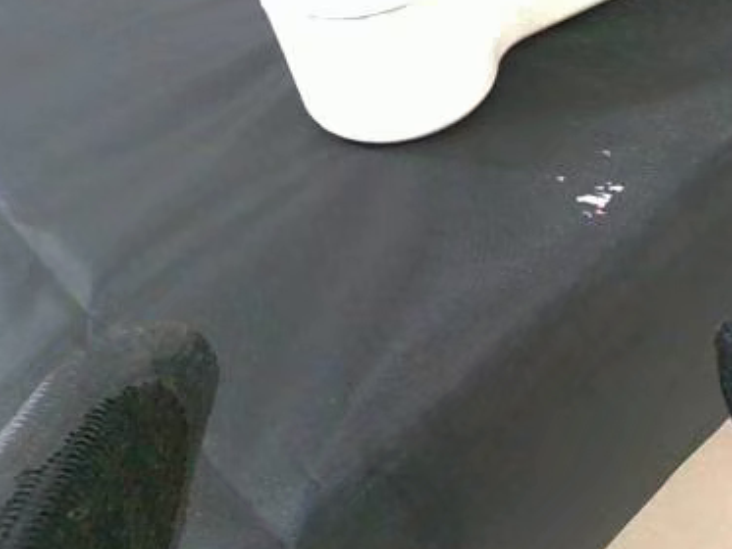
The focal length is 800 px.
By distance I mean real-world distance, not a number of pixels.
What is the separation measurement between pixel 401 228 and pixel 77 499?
148mm

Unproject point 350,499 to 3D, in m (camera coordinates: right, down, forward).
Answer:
(-0.003, 0.049, 0.176)

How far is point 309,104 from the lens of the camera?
22.9 cm

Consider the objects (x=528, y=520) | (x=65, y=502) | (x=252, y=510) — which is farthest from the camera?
(x=528, y=520)

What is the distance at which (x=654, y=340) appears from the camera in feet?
0.719

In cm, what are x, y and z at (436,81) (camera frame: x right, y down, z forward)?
(1.9, -5.2, 21.4)

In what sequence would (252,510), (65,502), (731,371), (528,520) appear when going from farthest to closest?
1. (528,520)
2. (252,510)
3. (731,371)
4. (65,502)

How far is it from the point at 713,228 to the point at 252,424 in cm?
13.4

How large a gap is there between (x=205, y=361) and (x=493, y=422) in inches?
4.31

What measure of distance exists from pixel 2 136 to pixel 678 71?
0.209 m

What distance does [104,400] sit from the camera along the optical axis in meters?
0.077

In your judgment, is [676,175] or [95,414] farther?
[676,175]

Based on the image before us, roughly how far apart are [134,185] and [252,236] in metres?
0.045

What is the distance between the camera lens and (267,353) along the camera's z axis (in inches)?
7.71

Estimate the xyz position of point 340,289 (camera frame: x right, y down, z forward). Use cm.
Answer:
(-0.6, 0.4, 20.3)

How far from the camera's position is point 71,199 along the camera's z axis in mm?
239

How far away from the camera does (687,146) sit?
0.213 m

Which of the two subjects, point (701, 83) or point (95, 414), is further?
point (701, 83)

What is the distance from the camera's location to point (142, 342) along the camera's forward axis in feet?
0.294

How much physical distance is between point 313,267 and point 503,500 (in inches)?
3.07

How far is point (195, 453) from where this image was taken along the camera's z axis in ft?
0.318

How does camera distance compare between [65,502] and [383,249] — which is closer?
[65,502]

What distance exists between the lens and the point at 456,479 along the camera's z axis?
192mm
